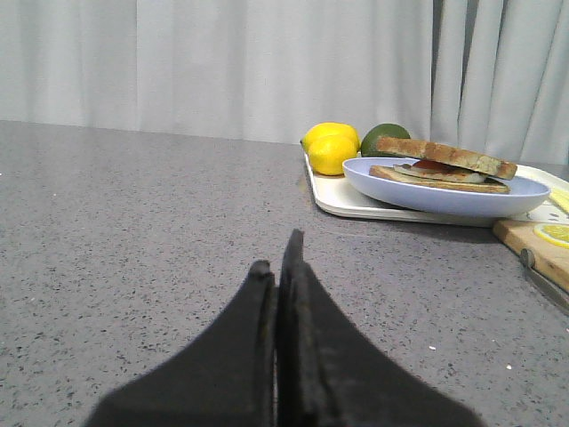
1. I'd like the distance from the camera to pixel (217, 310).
289mm
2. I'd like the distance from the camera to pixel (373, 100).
780mm
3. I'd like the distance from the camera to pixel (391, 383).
66mm
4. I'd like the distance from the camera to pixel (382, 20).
732mm
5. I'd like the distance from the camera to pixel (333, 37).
739mm
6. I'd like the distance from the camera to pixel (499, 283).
355mm
